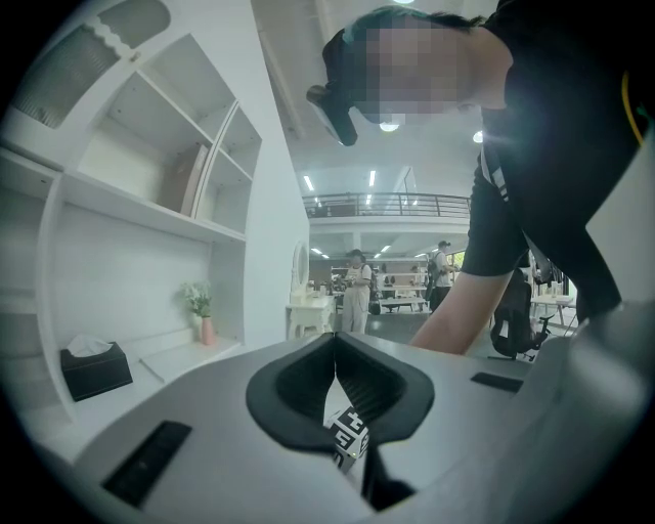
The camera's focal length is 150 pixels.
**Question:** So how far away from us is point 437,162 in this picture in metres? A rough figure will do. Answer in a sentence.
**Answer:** The range from the camera to point 437,162 is 4.1 m.

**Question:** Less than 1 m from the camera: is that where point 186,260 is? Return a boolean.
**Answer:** true

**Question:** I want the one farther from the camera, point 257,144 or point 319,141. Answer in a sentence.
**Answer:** As for point 257,144 and point 319,141, the farther away is point 319,141.

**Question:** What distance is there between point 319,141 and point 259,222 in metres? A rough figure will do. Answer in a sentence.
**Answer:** Point 319,141 and point 259,222 sit about 4.6 m from each other.

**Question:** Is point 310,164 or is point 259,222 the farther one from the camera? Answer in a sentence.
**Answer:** Ranking point 310,164 and point 259,222 by depth, the farther comes out as point 310,164.

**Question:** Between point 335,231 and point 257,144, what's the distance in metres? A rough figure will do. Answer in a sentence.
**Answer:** A string stretched from point 335,231 to point 257,144 would measure 4.1 m.

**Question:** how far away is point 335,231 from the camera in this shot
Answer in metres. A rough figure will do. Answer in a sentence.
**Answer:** Point 335,231 appears at a camera distance of 4.8 m.

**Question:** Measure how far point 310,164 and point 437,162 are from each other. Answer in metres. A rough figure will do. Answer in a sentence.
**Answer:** The real-world distance between point 310,164 and point 437,162 is approximately 4.3 m.

